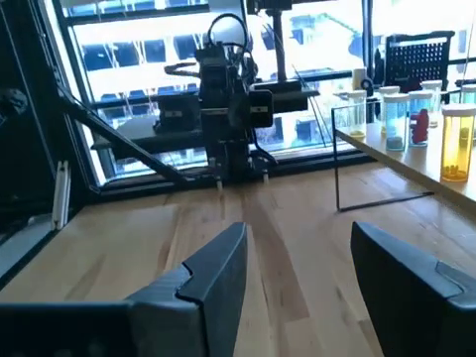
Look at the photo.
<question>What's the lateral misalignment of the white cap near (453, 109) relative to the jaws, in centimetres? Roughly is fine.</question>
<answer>Should be 13 centimetres right.</answer>
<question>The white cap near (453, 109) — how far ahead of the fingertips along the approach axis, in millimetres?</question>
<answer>Roughly 161 millimetres.</answer>
